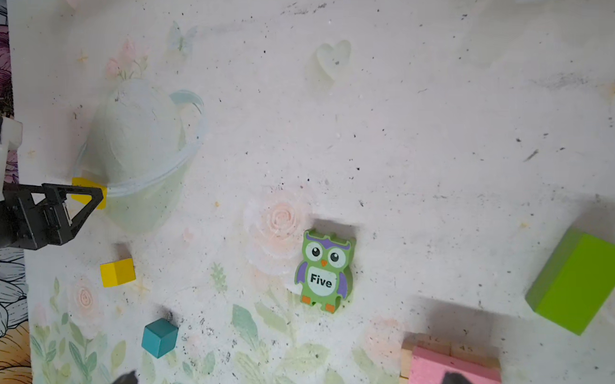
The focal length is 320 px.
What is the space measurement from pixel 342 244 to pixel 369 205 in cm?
4.4

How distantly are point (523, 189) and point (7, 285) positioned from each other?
0.822 meters

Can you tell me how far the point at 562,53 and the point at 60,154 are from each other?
628 mm

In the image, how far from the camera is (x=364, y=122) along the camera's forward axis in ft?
0.983

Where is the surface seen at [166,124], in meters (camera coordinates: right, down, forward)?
(-0.179, -0.078, 0.395)

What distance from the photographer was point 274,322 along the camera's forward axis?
343 mm

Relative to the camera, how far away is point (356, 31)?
11.83 inches

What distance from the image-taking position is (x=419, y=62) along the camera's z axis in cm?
28.1

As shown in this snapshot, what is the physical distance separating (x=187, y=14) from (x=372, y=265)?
338mm

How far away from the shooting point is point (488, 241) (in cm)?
26.3

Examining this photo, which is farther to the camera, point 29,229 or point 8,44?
point 8,44

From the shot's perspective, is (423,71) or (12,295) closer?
(423,71)

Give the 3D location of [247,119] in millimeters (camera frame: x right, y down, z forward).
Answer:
(-67, -73, 349)

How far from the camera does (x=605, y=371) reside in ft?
0.775

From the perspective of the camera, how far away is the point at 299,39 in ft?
1.057

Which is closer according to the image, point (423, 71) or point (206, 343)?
point (423, 71)

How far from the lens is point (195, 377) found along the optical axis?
39.2cm

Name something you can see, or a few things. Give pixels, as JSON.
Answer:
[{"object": "clear plastic container", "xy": [140, 148]}]
